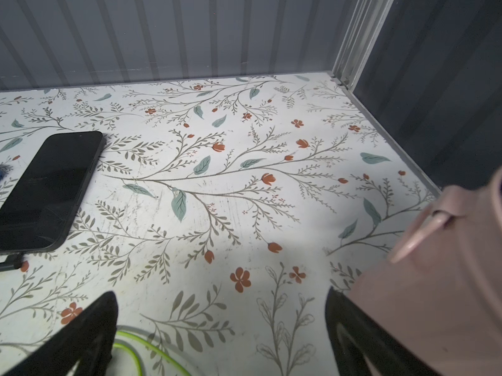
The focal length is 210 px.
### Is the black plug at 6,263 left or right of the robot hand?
I'd say left.

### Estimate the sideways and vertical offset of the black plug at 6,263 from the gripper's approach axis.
You'd move 17.9 cm left and 4.3 cm down.

